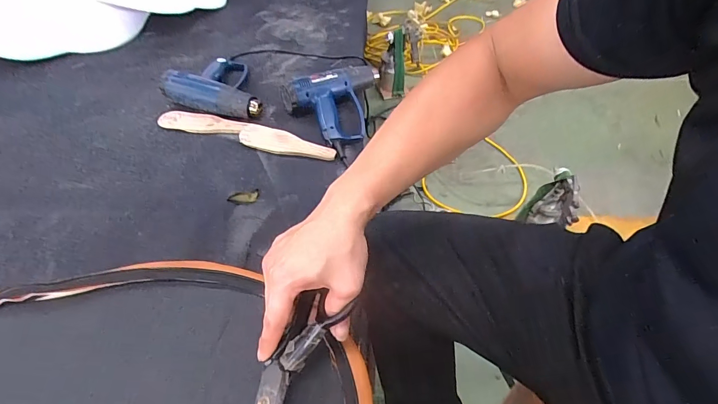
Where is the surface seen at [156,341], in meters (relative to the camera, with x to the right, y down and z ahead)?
(-0.223, 0.153, 0.405)

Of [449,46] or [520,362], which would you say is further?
[449,46]

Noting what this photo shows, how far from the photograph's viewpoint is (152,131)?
2.767ft

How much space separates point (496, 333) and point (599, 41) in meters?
0.318

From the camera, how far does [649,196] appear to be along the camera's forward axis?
4.317ft

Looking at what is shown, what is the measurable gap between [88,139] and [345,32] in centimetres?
76.6

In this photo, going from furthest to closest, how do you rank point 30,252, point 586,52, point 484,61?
point 30,252 → point 484,61 → point 586,52

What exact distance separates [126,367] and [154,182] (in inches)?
17.56

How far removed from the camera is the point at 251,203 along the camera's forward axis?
2.333 feet

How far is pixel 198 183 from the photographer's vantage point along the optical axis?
737mm

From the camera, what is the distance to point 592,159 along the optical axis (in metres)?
1.248

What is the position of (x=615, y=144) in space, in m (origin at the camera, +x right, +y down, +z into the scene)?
(0.853, -0.191, 1.226)

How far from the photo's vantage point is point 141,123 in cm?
85.5

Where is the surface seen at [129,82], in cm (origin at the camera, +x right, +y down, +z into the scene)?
(-61.7, -32.1, 98.7)

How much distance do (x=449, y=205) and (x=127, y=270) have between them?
2.894 feet

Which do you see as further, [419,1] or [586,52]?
[419,1]

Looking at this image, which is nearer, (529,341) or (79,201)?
(529,341)

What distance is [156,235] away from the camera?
674 millimetres

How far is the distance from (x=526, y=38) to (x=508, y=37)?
0.015m

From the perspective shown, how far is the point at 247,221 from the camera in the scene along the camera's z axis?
2.262 ft

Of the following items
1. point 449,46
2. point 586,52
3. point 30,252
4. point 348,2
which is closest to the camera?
point 586,52

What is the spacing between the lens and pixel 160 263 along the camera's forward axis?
17.34 inches

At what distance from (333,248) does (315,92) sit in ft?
1.917
